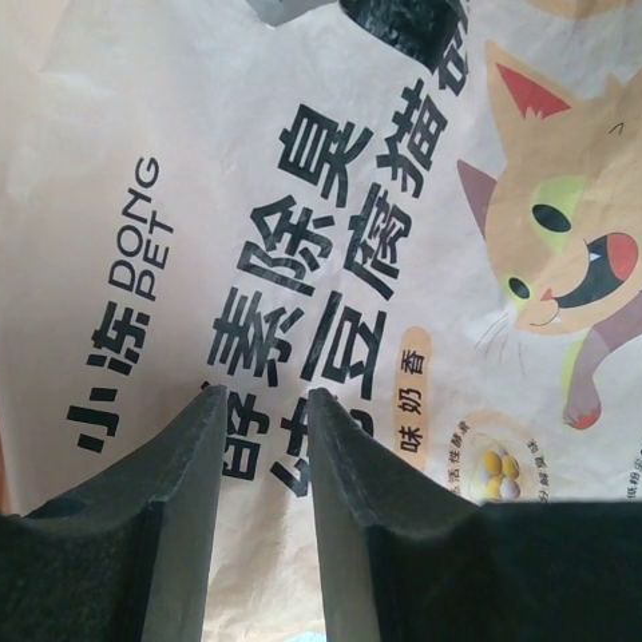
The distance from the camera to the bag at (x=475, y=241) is 182 millimetres.
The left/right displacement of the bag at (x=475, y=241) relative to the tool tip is 66 millimetres right.
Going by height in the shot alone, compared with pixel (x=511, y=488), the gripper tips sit higher.
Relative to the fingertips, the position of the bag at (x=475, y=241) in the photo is higher.
